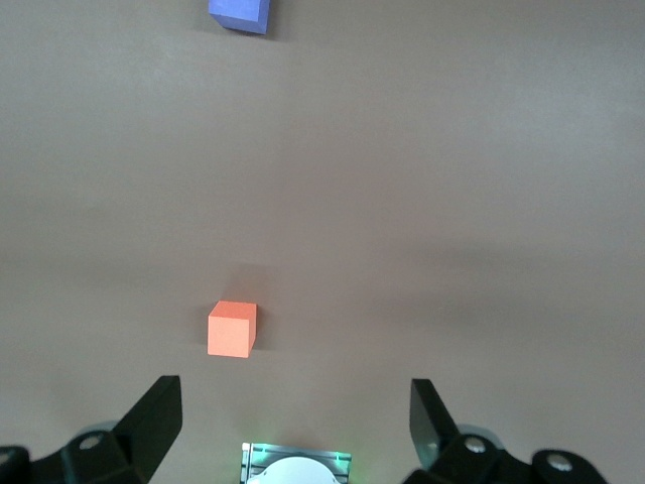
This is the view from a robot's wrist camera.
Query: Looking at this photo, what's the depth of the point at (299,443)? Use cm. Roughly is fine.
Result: 70 cm.
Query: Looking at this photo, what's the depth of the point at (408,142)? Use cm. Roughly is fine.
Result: 56 cm.
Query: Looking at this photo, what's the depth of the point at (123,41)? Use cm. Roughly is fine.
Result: 52 cm.
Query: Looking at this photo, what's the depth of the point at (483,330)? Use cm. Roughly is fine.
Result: 64 cm.
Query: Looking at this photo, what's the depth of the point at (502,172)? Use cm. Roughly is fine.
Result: 57 cm.
